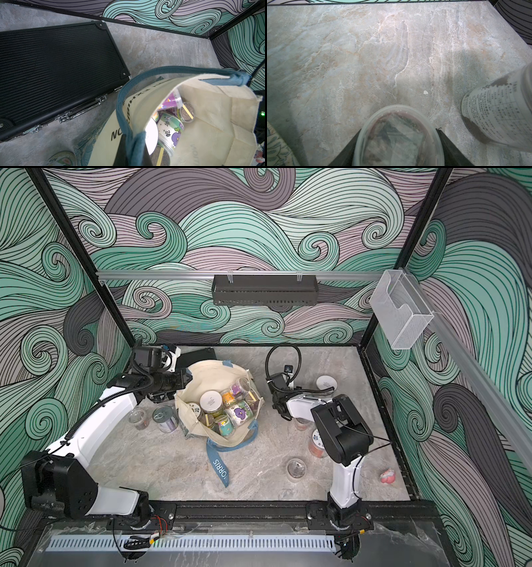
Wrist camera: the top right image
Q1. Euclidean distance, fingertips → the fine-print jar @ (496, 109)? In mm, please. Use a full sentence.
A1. Right now, the fine-print jar @ (496, 109) is 110 millimeters from the gripper tips.

